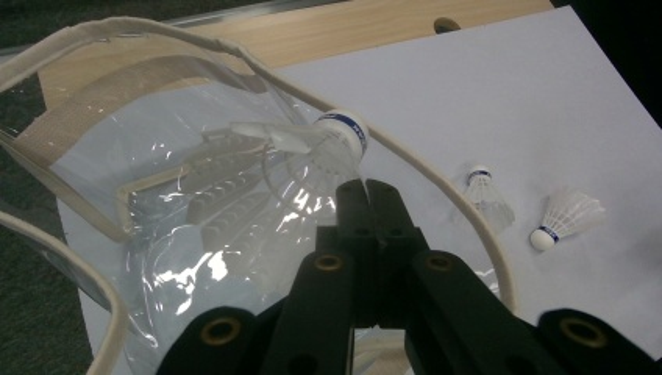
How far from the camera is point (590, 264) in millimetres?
423

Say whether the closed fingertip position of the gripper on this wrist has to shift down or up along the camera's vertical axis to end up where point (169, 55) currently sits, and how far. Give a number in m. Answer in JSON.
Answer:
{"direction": "up", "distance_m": 0.102}

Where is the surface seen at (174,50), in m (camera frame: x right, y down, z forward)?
(-0.112, -0.098, 0.241)

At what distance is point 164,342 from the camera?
0.956ft

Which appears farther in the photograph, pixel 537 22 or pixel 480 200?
pixel 537 22

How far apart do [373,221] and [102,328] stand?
311 millimetres

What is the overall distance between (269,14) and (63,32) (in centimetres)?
30.9

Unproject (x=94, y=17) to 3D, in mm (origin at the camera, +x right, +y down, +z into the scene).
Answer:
(-788, -565, 1121)

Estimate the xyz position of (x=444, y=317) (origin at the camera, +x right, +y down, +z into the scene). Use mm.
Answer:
(19, 22, 56)

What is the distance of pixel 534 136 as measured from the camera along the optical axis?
47.3 centimetres

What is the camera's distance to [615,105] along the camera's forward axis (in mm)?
529

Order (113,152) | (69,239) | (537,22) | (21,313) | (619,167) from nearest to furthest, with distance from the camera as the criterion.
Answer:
1. (69,239)
2. (113,152)
3. (619,167)
4. (537,22)
5. (21,313)

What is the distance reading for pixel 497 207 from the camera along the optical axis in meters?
0.42

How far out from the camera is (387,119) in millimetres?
427

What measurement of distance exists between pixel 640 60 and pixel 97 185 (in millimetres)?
852

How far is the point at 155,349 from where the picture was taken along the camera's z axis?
29.1 centimetres

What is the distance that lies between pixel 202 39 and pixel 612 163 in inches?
22.40

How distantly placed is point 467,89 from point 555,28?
0.24 m

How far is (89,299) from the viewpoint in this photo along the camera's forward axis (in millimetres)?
295

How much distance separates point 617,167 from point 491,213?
0.24 meters

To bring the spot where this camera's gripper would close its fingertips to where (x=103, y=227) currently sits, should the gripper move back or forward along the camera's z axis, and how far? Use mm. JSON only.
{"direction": "forward", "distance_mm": 153}

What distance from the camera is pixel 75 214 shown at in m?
0.31

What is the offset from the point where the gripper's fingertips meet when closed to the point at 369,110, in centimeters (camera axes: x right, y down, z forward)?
(3.9, -10.3, 31.2)

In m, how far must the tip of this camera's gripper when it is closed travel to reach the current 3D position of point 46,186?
0.24

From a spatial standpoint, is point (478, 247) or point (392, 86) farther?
point (392, 86)

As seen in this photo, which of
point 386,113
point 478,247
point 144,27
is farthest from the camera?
point 386,113

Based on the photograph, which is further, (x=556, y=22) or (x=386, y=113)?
(x=556, y=22)
